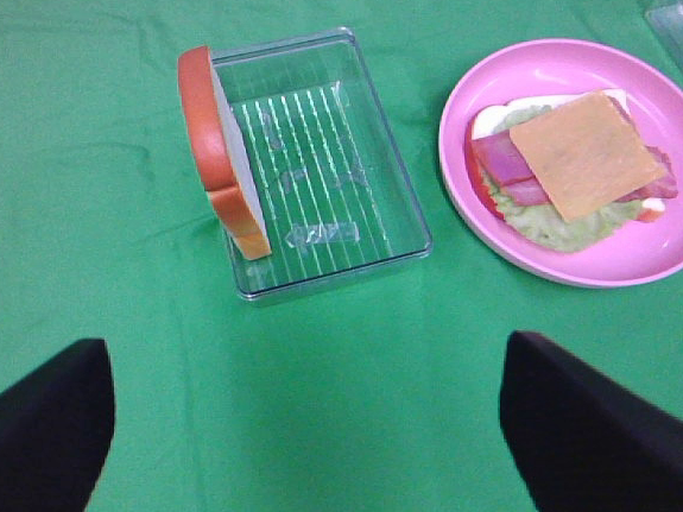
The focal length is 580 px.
To set a sponge in the opposite half of the image from the plate near (x=642, y=253), should the robot put it in the left or right half?
left
Starting from the centre of the picture, which direction leads away from the plate near (x=642, y=253), left or right?
left
